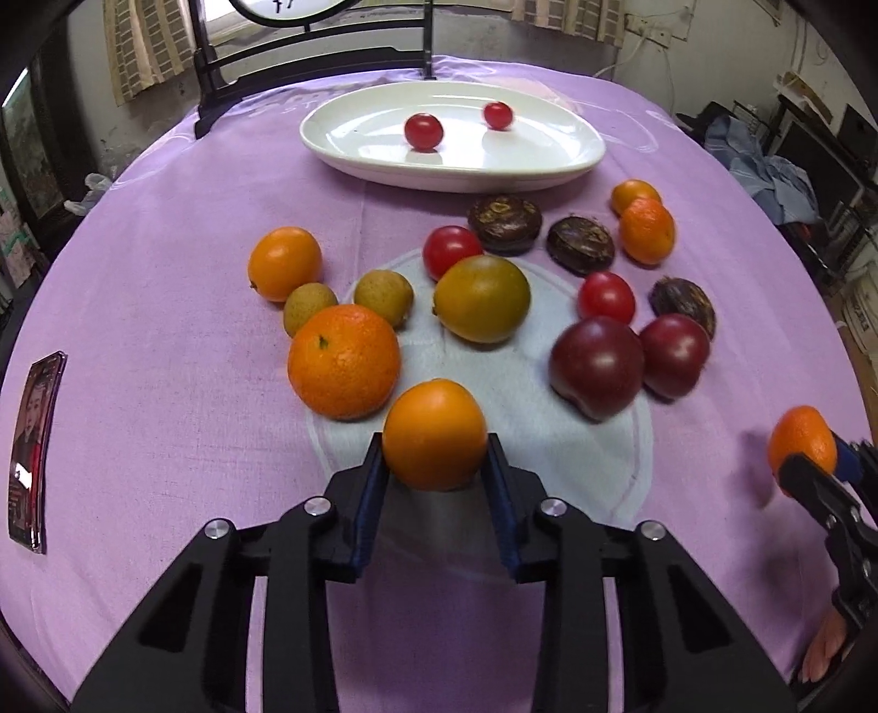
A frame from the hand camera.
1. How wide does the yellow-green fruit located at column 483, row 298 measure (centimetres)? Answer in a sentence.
The span of the yellow-green fruit located at column 483, row 298 from edge to edge is 3.7 cm.
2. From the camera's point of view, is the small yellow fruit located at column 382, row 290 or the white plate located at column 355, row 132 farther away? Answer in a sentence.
When the white plate located at column 355, row 132 and the small yellow fruit located at column 382, row 290 are compared by camera distance, the farther is the white plate.
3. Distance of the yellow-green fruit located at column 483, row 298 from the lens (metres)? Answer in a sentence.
The yellow-green fruit located at column 483, row 298 sits 0.130 m from the camera.
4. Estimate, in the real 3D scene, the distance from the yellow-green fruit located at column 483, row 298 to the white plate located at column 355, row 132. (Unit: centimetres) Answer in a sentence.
The estimated distance from the white plate located at column 355, row 132 to the yellow-green fruit located at column 483, row 298 is 24.4 cm.
